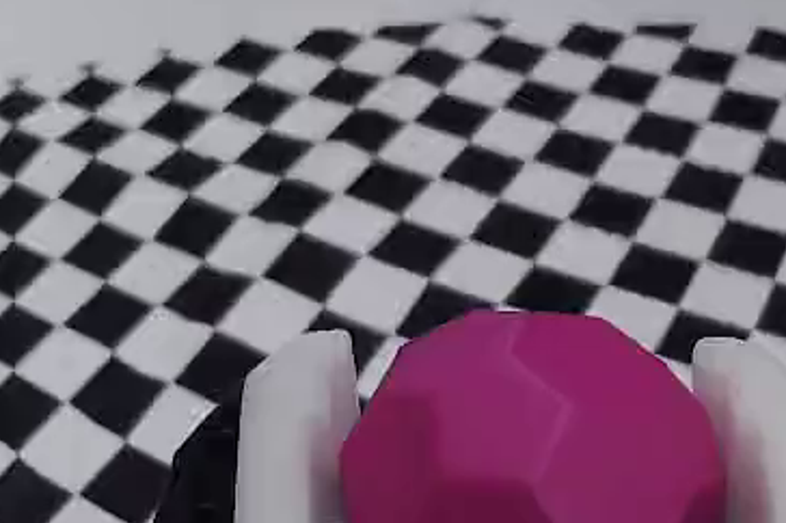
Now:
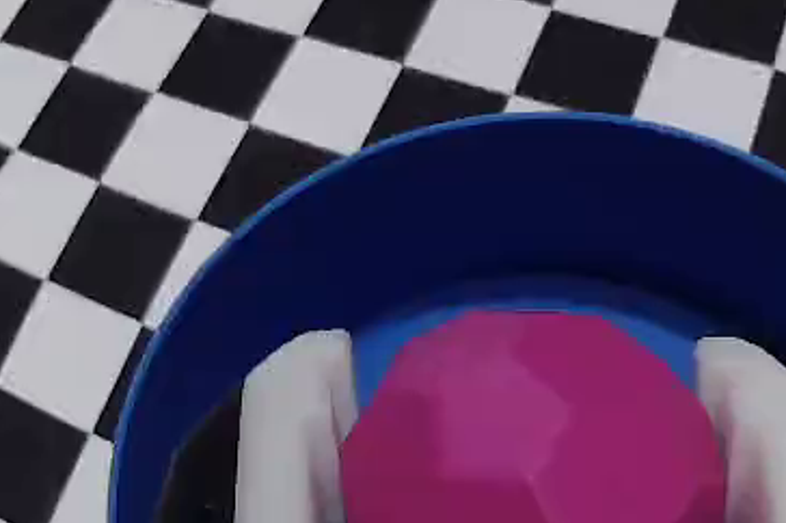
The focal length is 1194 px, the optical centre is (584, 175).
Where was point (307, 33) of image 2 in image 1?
hidden
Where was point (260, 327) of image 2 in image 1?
out of view
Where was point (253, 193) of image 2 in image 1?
out of view
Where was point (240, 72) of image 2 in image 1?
out of view
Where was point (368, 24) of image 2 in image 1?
hidden
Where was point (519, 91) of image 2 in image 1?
out of view
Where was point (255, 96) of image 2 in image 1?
out of view
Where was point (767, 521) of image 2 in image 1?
on the gripper
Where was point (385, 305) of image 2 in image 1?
out of view
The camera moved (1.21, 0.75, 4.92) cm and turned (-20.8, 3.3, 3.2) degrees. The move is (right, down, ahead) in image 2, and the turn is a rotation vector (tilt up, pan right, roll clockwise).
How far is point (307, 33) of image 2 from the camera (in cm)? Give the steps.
In image 1: hidden, so can't triangulate
Depth ≈ 20.3 cm
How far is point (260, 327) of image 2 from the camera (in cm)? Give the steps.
In image 1: out of view, so can't triangulate
Depth ≈ 15.2 cm
